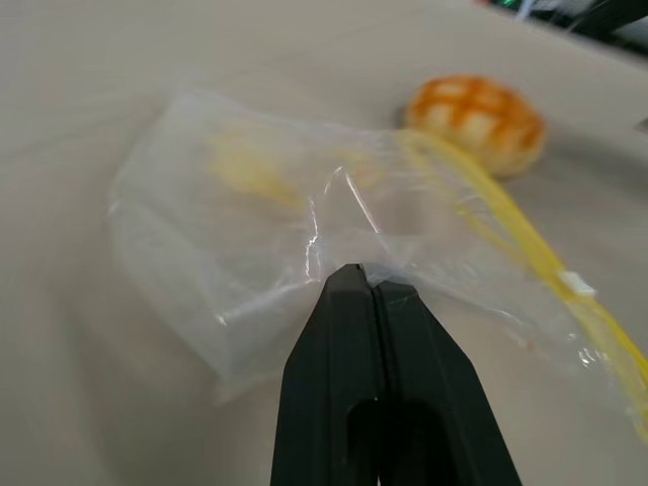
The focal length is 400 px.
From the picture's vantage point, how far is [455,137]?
243 millimetres

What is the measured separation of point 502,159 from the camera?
24.2cm

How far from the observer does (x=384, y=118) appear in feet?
0.829

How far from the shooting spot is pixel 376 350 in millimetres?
67

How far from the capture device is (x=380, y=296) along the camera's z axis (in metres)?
0.077

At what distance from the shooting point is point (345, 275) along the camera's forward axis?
0.296 feet

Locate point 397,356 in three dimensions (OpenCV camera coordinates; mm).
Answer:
(12, 18, 63)

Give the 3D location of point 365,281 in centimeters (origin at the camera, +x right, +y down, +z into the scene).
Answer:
(0.9, 0.8, 8.5)

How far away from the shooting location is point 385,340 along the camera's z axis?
0.067 metres

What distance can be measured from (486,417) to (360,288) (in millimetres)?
32

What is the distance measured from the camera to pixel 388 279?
0.084 metres

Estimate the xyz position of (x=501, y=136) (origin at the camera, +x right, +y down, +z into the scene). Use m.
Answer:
(0.108, -0.067, 0.240)

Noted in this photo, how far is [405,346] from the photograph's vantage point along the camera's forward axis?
0.065m
